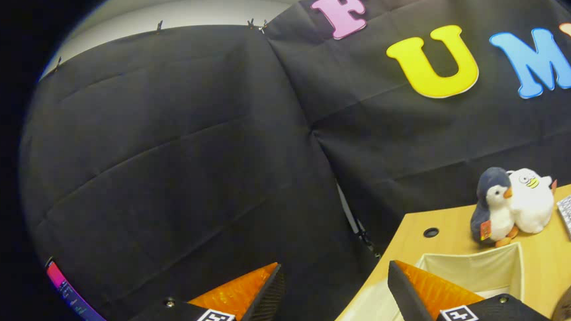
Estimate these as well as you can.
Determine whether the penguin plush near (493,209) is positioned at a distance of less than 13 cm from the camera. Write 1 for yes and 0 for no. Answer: 0
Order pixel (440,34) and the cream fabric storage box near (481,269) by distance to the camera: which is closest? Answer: The nearer one is the cream fabric storage box near (481,269).
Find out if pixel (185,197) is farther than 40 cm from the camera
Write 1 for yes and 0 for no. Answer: 1
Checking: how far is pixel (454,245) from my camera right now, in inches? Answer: It's 17.5 in away.
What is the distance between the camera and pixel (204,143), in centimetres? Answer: Its depth is about 77.4 cm.
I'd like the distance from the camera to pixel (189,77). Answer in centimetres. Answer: Approximately 79.4 cm.
